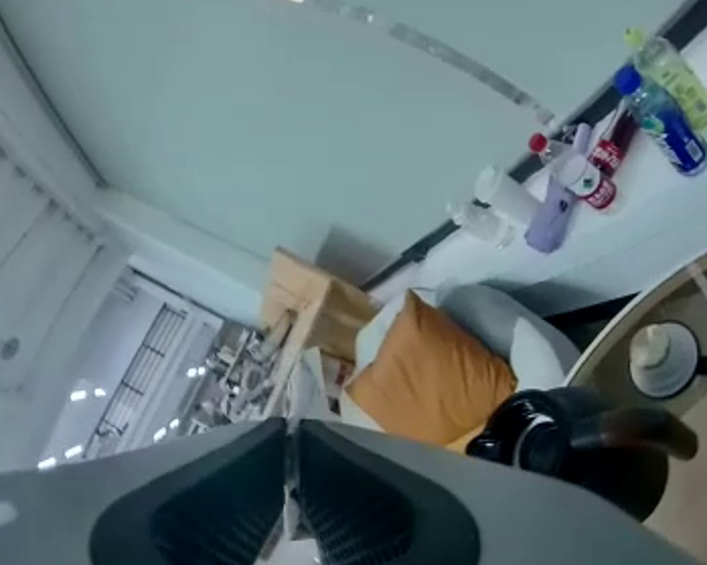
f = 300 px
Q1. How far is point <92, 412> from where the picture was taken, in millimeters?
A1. approximately 3972 mm

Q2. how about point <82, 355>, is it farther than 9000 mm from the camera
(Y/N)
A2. N

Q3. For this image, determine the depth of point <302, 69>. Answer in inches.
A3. approximately 27.1 in

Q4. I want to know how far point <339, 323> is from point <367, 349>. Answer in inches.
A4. approximately 9.6 in

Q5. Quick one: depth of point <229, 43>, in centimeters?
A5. approximately 64.5 cm

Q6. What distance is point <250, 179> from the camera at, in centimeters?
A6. approximately 124.5 cm

